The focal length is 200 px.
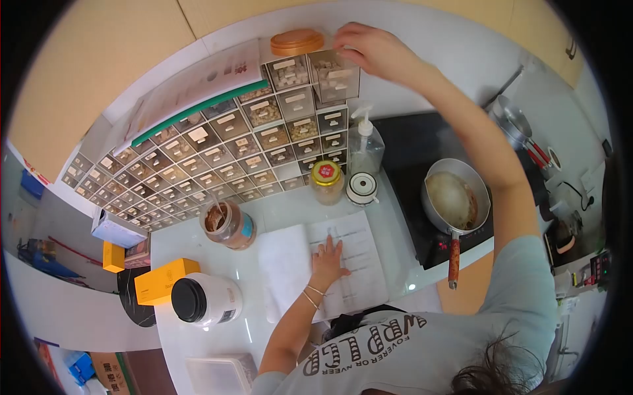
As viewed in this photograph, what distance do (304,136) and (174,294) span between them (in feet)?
1.806

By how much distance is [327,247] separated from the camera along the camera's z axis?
58.5 centimetres

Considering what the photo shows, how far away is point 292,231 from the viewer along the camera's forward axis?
2.050 ft

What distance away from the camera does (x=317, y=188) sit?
0.590m

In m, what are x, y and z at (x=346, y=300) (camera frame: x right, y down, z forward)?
(0.104, 0.281, 0.543)

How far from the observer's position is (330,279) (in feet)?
1.571

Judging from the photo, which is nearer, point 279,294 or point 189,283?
point 189,283

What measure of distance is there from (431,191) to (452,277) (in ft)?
0.896

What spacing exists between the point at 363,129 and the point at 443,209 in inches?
12.81

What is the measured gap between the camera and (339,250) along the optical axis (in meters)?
0.583

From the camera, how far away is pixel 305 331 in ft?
1.240

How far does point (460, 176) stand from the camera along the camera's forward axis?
534mm

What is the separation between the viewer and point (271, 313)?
21.71 inches

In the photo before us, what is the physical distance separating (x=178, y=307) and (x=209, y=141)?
440 millimetres

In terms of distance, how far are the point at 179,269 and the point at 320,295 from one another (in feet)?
1.532

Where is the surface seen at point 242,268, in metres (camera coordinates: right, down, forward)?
(-0.224, 0.207, 0.611)

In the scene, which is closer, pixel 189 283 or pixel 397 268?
pixel 189 283

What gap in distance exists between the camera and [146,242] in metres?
0.695

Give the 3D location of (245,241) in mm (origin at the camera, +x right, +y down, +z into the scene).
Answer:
(-207, 115, 610)

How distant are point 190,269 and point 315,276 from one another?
1.402 ft
